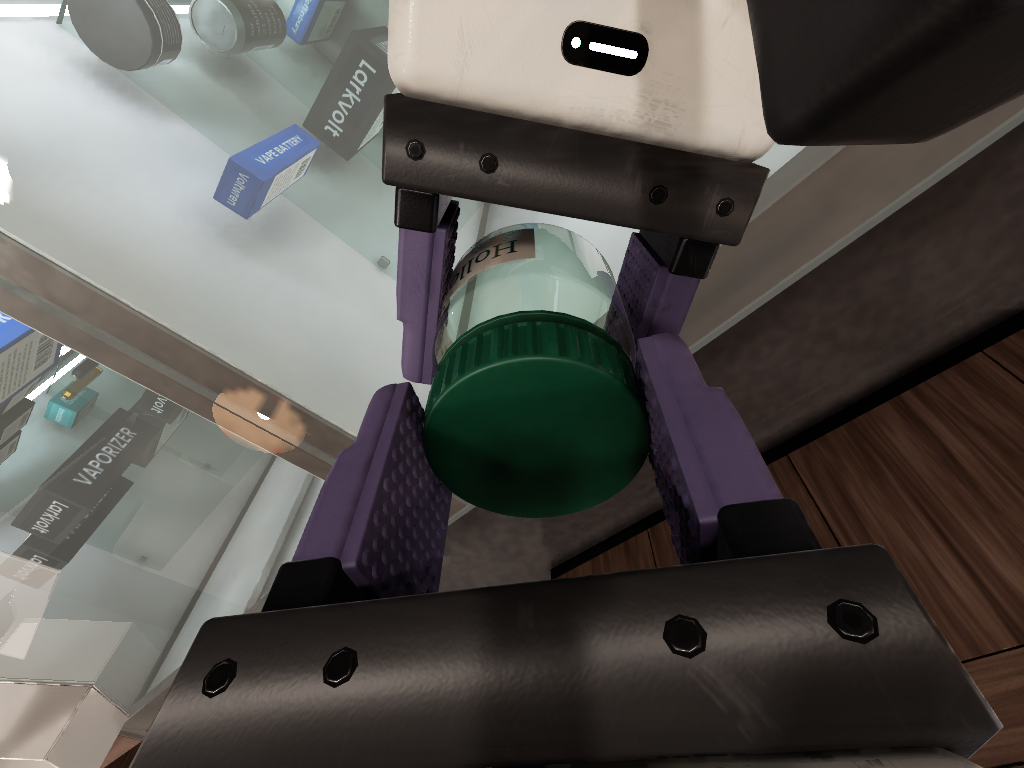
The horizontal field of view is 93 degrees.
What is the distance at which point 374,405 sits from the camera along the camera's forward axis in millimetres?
118

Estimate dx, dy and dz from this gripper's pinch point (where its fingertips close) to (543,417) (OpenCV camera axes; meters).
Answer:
(0.001, -0.001, -0.017)

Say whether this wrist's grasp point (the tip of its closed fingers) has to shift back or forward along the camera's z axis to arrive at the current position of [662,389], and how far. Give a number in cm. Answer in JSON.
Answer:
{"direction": "back", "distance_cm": 3.2}

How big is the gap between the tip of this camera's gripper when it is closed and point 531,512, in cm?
2.8

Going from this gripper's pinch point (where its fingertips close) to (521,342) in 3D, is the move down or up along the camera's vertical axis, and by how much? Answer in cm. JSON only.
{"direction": "up", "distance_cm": 1.8}

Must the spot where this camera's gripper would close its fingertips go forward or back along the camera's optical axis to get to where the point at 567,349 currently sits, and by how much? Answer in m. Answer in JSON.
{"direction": "back", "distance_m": 0.023}

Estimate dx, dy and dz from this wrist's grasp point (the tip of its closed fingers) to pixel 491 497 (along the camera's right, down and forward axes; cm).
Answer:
(-1.2, 2.3, 0.2)

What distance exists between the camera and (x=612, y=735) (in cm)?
5.0

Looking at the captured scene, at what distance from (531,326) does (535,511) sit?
2.15 inches

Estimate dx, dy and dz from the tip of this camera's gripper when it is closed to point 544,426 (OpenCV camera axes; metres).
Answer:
(0.002, 0.002, -0.015)

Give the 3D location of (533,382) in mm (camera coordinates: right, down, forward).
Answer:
(5, 0, 107)

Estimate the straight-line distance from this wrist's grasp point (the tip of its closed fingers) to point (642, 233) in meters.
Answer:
0.08

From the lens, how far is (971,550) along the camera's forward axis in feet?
3.78

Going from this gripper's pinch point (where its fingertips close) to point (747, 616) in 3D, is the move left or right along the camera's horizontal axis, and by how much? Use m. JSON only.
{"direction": "right", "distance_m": 0.021}

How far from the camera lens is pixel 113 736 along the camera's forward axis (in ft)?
2.45

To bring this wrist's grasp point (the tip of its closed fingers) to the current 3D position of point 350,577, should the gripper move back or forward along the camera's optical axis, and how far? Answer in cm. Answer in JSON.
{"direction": "back", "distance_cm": 4.5}

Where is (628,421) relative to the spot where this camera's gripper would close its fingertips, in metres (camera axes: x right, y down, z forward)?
(0.021, 0.000, -0.017)

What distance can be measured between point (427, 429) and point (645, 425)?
5.2 cm

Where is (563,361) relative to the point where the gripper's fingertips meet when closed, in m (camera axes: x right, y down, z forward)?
(0.005, -0.013, -0.027)

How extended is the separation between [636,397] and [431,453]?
52mm
